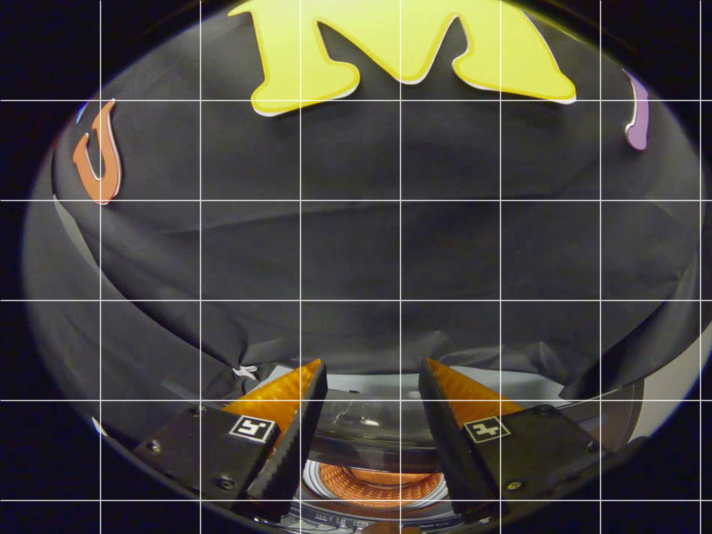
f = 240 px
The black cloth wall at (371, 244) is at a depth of 0.39 metres.
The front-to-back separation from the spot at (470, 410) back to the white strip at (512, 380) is 0.69 metres.
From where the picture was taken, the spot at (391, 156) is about 0.25 metres away.
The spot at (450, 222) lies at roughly 0.33 metres from the camera.
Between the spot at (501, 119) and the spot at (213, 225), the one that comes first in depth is the spot at (501, 119).
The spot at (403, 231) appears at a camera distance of 0.35 metres.
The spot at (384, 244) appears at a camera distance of 0.38 metres.
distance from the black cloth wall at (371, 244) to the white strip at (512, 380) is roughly 0.99 metres
